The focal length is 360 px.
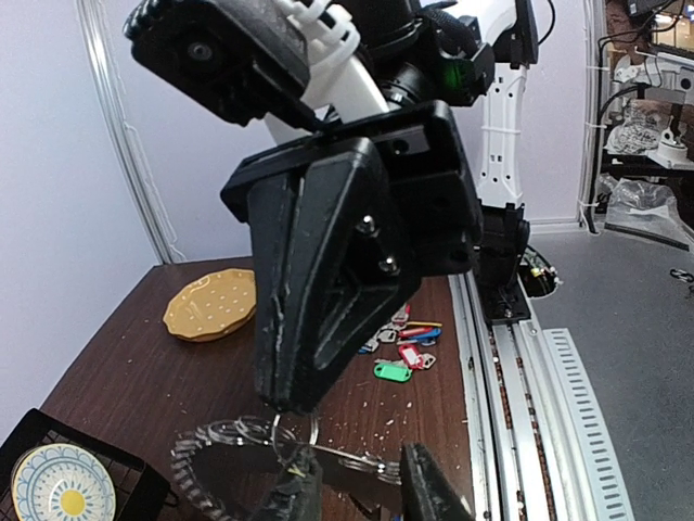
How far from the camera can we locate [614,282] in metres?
0.511

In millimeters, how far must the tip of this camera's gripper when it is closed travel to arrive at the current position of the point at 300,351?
35

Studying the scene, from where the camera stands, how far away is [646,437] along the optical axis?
28.7 cm

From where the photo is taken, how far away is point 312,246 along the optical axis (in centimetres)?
10.6

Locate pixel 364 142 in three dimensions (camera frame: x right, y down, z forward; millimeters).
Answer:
(2, -43, 116)

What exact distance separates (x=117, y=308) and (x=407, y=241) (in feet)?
2.564

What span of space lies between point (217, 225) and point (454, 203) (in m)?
0.795

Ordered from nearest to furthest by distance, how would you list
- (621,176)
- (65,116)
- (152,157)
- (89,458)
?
(89,458), (65,116), (152,157), (621,176)

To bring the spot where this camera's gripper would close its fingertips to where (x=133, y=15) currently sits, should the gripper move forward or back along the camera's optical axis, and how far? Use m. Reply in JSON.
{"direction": "back", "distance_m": 0.023}

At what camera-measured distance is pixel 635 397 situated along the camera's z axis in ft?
1.096

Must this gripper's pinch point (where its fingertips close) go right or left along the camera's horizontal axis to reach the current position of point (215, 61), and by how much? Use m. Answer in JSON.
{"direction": "left", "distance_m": 0.041}

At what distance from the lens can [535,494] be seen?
28.2 cm

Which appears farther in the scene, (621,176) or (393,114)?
(621,176)

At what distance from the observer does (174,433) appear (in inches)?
15.92

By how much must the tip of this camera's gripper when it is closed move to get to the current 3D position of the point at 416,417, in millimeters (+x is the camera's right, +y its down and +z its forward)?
(66, 114, 298)

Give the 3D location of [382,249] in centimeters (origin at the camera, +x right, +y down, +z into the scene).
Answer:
(0.8, -0.8, 12.6)

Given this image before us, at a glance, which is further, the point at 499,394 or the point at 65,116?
the point at 65,116

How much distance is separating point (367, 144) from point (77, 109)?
822 millimetres

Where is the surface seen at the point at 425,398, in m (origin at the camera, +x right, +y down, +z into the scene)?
(0.080, 0.151, 0.410)

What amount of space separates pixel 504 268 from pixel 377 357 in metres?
0.230

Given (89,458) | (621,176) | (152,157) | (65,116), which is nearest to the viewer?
(89,458)

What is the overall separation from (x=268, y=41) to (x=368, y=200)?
0.058 m

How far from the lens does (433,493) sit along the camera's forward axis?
0.067m

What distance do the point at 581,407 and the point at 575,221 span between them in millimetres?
477

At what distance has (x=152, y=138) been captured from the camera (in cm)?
71.7

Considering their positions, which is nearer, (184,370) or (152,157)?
(184,370)

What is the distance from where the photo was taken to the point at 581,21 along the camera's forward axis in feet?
1.565
